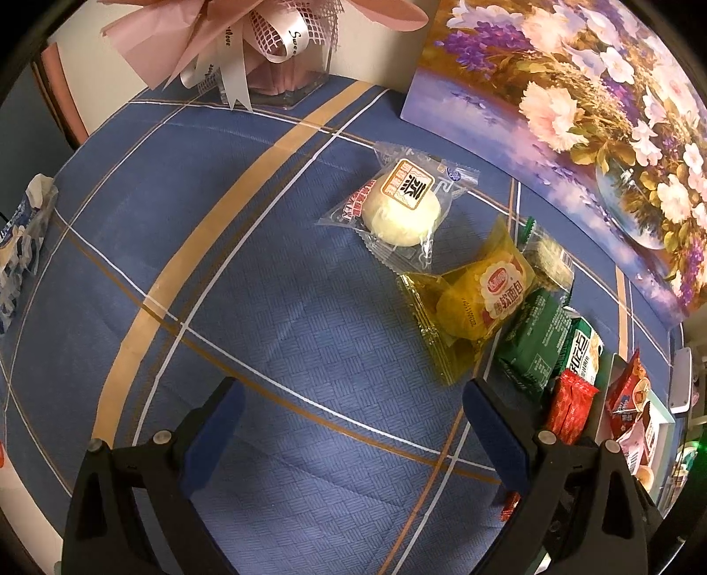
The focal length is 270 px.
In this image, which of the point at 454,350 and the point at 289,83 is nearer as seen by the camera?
the point at 454,350

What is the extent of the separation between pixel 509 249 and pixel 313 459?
0.185 metres

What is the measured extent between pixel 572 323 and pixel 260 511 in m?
0.266

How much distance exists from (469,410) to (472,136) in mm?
282

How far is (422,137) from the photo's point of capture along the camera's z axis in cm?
25.2

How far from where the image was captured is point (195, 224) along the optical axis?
185 mm

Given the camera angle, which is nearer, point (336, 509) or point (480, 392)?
point (480, 392)

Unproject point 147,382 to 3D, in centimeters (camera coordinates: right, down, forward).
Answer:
(-14.0, 5.4, 14.1)

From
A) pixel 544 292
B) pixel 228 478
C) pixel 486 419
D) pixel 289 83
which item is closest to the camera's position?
pixel 486 419

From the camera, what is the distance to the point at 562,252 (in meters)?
0.197

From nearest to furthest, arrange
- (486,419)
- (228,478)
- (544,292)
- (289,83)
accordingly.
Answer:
(486,419)
(228,478)
(544,292)
(289,83)

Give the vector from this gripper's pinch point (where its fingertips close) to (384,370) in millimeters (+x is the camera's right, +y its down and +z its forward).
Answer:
(20, 7, 35)

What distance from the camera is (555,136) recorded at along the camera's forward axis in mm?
186

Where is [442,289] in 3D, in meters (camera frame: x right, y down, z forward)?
(0.053, -0.008, 0.154)

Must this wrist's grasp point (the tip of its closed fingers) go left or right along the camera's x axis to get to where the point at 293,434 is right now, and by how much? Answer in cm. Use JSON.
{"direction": "left", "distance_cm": 3.5}

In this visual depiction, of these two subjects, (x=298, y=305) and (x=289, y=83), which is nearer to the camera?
(x=298, y=305)

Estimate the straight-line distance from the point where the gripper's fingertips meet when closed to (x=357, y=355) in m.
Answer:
0.037

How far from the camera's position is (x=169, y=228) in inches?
7.15

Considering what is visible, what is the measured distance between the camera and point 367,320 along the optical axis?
17.6cm

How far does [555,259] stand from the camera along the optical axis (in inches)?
7.51

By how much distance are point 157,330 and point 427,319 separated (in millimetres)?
183

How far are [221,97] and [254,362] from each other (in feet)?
1.091

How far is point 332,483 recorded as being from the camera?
0.138 meters

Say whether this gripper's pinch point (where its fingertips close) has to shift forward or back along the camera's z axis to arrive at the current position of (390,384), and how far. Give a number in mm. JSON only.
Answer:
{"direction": "forward", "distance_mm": 33}

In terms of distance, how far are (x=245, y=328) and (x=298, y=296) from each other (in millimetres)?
41

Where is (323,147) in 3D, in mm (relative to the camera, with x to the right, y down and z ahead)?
(-28, -148, 227)

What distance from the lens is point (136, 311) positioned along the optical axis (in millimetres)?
156
